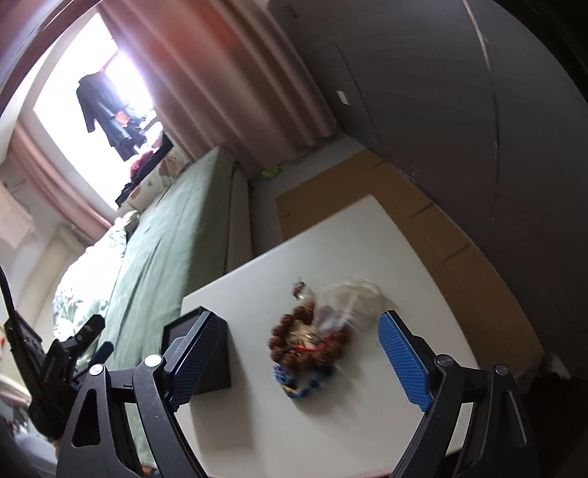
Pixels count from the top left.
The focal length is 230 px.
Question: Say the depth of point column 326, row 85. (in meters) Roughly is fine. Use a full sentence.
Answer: In this image, the depth of point column 326, row 85 is roughly 1.10 meters.

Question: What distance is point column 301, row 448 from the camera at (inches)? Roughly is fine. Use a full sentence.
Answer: The distance between the lens and point column 301, row 448 is 7 inches.

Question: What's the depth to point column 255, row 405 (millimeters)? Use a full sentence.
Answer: The camera is separated from point column 255, row 405 by 229 millimeters.

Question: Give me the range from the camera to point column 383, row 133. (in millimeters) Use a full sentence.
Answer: From the viewpoint of this photo, point column 383, row 133 is 873 millimeters away.

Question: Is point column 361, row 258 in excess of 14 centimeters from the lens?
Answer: yes

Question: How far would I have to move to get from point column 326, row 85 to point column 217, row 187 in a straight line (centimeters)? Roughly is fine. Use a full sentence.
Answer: The direct distance between point column 326, row 85 and point column 217, row 187 works out to 92 centimeters.

